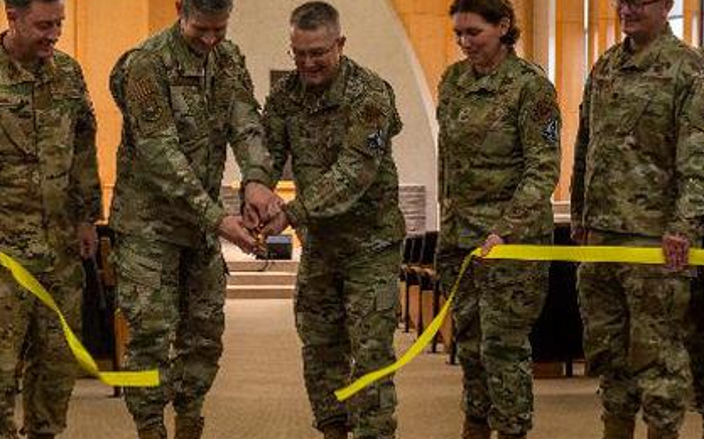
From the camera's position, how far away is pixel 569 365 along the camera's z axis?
6465 millimetres

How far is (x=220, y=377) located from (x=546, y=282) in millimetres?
2972

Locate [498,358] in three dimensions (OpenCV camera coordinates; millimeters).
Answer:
(466, 441, 4077)

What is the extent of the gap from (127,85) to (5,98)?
361 mm

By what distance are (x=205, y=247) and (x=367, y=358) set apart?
0.62m

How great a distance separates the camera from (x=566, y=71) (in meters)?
14.0

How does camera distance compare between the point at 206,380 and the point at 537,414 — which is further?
the point at 537,414

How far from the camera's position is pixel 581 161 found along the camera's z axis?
4330 millimetres

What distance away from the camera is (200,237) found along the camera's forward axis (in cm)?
401

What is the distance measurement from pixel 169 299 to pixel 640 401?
1.53 m

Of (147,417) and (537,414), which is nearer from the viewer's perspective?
(147,417)

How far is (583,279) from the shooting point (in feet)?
13.6

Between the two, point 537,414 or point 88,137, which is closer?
point 88,137

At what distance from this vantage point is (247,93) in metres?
4.07

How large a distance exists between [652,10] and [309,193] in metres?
1.21

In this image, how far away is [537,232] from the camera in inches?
158

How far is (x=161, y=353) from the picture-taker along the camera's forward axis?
3.97m

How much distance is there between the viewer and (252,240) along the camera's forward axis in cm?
394

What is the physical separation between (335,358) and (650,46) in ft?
4.66

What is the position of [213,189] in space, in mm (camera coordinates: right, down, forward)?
(-438, -94, 4061)

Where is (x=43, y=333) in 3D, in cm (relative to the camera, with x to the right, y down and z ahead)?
(-96, 35, 399)
